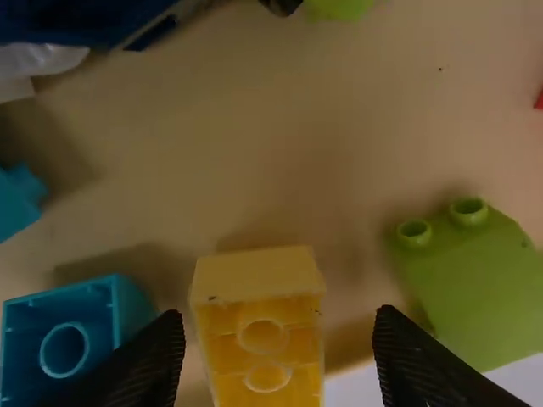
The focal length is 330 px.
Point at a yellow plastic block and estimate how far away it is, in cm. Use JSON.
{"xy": [264, 338], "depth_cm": 8.8}
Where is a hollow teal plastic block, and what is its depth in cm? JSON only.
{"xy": [64, 348], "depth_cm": 8.2}
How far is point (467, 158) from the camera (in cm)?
9.5
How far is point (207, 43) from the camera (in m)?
0.078
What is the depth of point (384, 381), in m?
0.087
